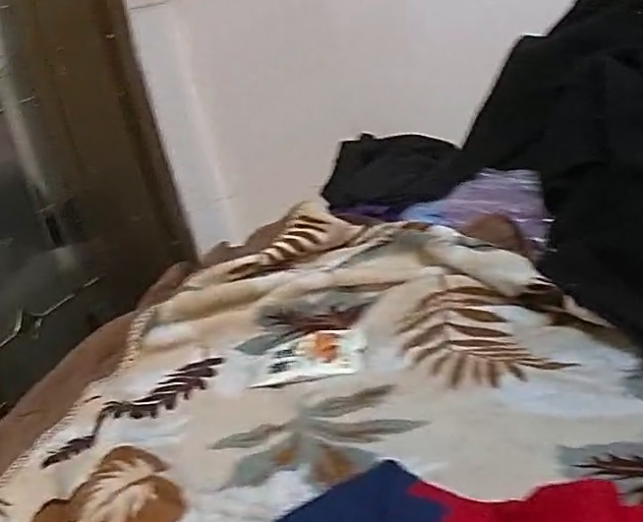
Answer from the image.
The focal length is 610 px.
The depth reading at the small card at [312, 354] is 21.9 inches.
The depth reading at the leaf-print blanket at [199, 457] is 18.2 inches.
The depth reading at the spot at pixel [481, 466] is 14.8 inches.
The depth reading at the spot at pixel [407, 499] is 13.5 inches.
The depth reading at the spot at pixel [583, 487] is 10.7 inches.
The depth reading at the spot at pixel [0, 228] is 37.6 inches.
